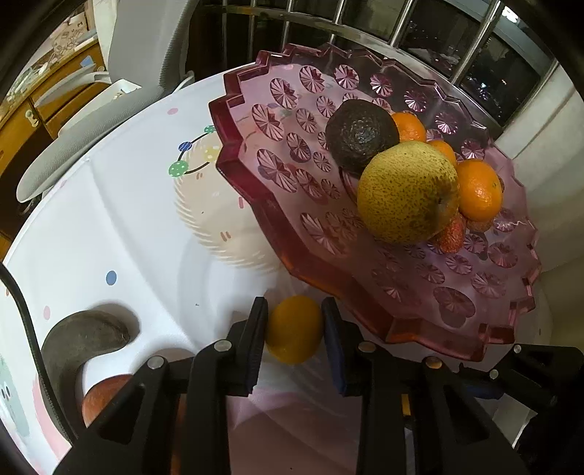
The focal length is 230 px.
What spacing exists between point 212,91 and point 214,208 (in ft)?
0.540

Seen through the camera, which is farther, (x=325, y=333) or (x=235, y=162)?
(x=325, y=333)

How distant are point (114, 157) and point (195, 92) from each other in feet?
0.391

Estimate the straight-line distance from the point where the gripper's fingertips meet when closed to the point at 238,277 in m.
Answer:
0.036

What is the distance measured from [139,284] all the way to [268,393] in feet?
0.343

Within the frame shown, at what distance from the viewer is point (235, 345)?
81 mm

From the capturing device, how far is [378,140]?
0.123 metres

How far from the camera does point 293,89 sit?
147 millimetres

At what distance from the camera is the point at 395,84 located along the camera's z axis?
17.6 cm

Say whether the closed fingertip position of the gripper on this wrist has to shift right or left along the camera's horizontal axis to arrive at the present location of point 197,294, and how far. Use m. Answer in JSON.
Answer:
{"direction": "left", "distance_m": 0.056}

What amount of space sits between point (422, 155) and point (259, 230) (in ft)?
0.358

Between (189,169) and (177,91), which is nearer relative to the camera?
(189,169)

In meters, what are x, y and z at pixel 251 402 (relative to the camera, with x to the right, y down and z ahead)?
(-0.023, 0.089, 0.106)

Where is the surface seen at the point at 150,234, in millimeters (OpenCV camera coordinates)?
(-97, -10, 134)

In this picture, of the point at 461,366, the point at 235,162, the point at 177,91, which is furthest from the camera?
the point at 177,91

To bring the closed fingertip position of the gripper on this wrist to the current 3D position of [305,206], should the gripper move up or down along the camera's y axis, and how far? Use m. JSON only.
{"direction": "up", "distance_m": 0.055}

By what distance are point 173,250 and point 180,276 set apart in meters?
0.019

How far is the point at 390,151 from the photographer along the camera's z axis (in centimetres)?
10.8

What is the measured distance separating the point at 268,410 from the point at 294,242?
10.4cm

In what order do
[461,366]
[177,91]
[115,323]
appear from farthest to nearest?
[177,91] > [461,366] > [115,323]

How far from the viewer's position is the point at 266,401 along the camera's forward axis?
4.24 inches

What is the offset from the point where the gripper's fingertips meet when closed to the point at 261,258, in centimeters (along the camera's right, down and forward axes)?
(-1.8, -2.8, 0.8)

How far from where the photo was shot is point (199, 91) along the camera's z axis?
0.199 m

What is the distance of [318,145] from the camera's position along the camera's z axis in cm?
16.5

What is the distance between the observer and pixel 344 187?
0.164 metres

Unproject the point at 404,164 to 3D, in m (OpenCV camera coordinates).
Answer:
(0.058, -0.043, 0.099)
